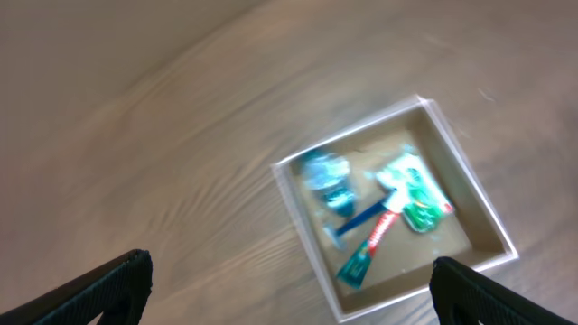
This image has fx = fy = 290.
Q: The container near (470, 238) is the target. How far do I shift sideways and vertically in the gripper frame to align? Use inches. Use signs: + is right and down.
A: 8.9, 6.8
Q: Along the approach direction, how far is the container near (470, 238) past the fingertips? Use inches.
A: 8.5
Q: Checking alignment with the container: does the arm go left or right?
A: right
